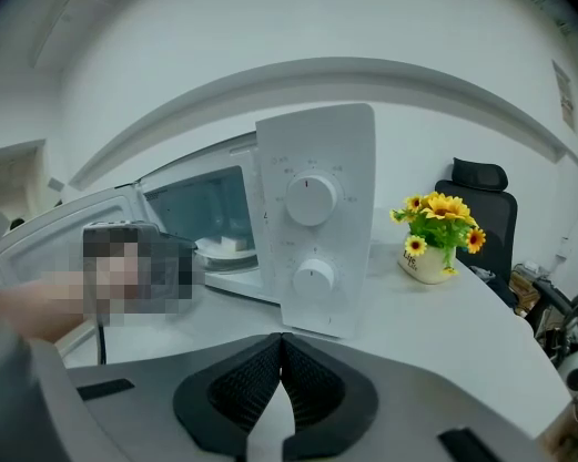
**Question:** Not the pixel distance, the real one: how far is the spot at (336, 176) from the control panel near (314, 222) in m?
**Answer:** 0.039

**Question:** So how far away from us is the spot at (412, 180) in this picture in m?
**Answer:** 0.792

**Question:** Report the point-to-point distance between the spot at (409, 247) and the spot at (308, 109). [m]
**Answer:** 0.260

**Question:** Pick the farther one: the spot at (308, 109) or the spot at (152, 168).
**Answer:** spot at (152, 168)

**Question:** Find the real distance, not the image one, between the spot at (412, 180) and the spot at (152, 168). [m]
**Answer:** 1.680

